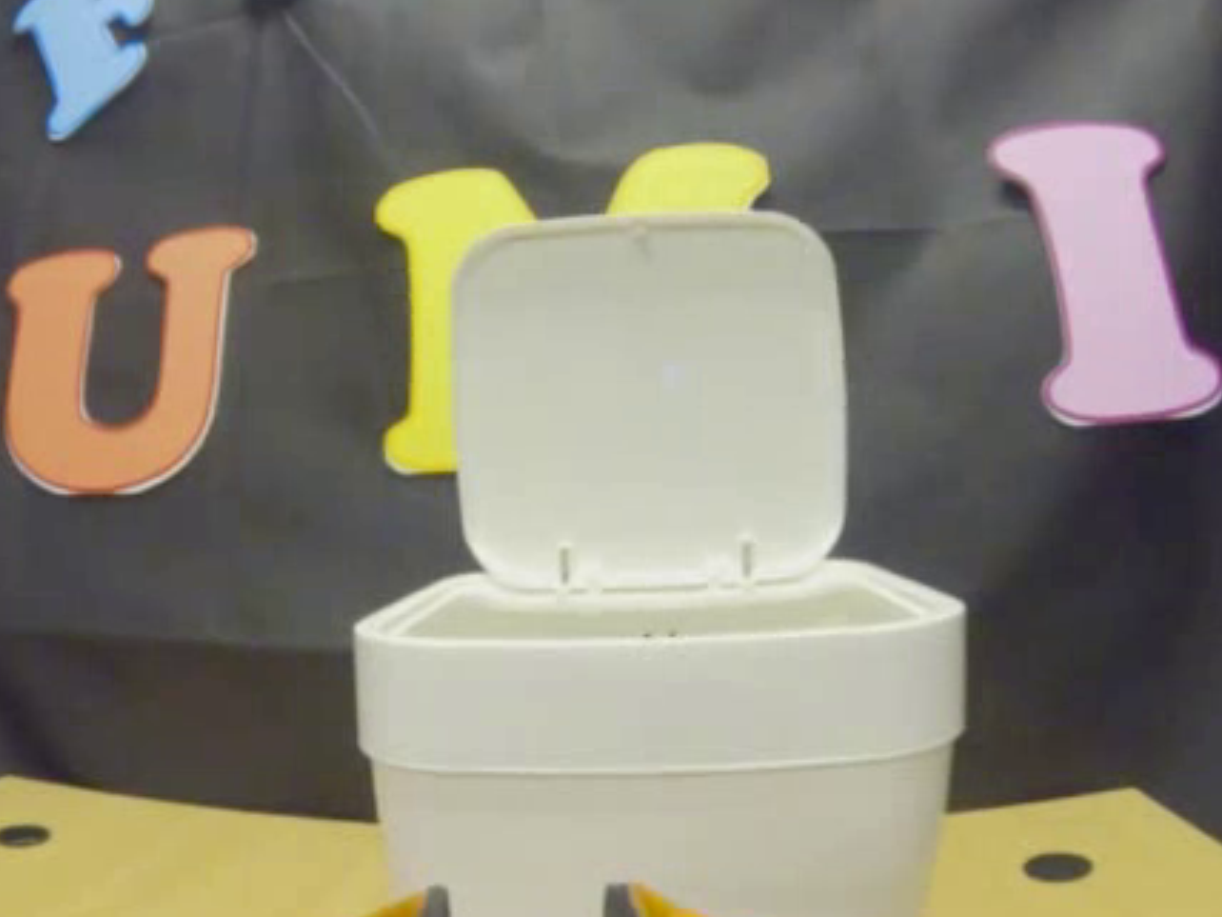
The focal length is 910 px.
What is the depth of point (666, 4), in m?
0.751
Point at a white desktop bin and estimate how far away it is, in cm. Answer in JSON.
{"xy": [658, 698], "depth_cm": 24.9}
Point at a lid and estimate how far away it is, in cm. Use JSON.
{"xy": [646, 327], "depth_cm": 42.6}
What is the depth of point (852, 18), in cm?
70.8
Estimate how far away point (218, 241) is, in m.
0.821
